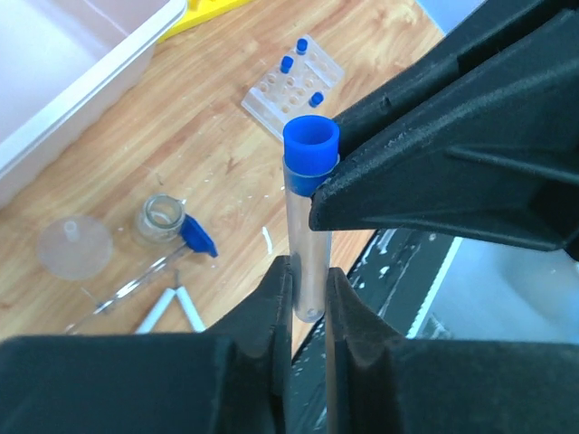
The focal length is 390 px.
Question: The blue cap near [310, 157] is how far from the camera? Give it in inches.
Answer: 3.4

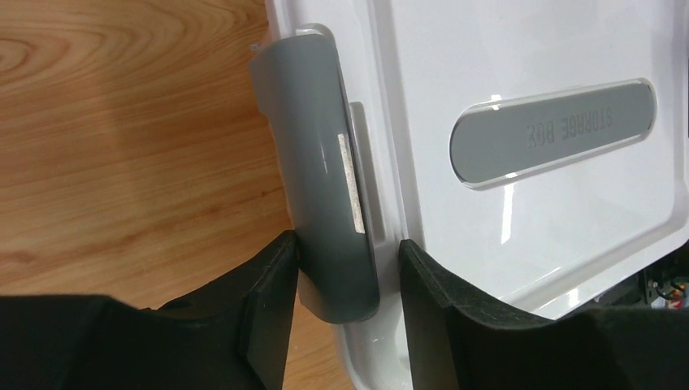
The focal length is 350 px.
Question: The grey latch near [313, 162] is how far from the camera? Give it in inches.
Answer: 4.6

